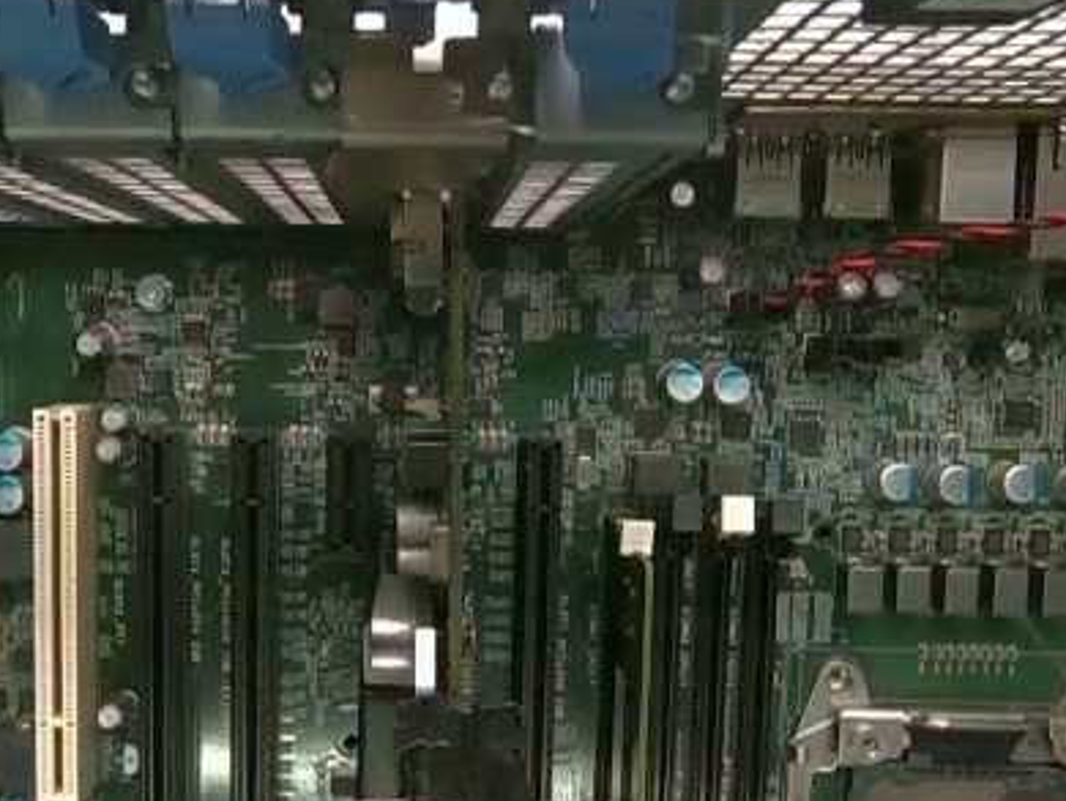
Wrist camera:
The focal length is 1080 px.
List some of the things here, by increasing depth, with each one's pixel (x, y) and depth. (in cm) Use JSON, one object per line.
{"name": "blue silver capacitor", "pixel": [681, 381], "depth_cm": 22.5}
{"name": "blue silver capacitor", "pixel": [728, 384], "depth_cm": 22.6}
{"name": "black expansion slot", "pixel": [539, 463], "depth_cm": 22.8}

